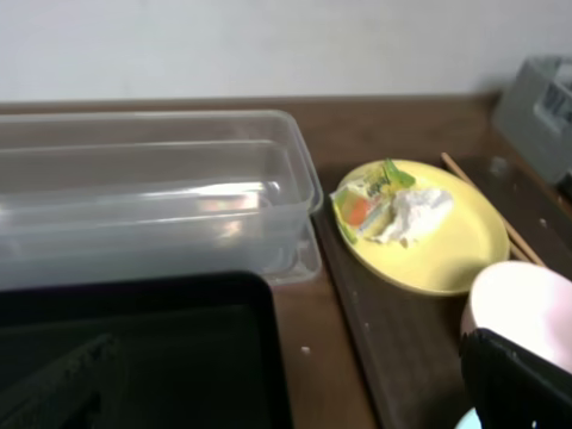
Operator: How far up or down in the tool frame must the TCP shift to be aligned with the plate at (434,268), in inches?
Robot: Down: 5.8 in.
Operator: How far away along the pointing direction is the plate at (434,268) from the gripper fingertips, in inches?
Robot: 10.1 in.
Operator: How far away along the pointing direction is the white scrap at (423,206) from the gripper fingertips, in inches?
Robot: 11.8 in.
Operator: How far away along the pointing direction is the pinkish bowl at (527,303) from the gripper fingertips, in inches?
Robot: 8.2 in.
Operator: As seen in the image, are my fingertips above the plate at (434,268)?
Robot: Nope.
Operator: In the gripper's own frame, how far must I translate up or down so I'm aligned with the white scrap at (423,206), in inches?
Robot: Down: 3.9 in.
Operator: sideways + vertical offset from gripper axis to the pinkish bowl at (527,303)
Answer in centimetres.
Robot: Right: 21.6 cm / down: 15.4 cm.
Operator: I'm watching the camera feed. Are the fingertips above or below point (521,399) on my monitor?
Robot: Above.
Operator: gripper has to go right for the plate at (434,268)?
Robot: Yep.
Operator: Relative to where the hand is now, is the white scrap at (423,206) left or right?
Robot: Right.
